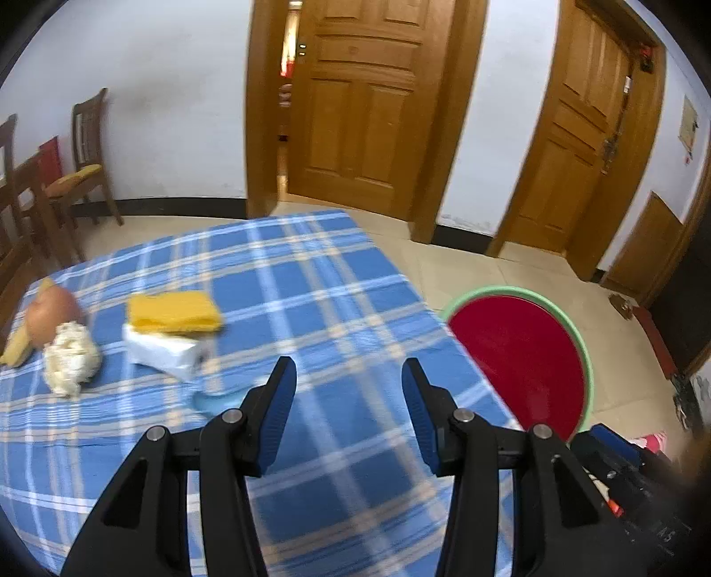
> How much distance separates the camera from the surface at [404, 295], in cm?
28.7 centimetres.
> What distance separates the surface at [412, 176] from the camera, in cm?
136.7 centimetres.
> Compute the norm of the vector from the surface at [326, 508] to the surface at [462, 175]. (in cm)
133.3 centimetres.
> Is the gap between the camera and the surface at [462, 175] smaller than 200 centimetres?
Yep.
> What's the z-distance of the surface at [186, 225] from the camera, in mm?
1304 millimetres.
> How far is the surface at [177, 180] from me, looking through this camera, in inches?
47.5 inches.
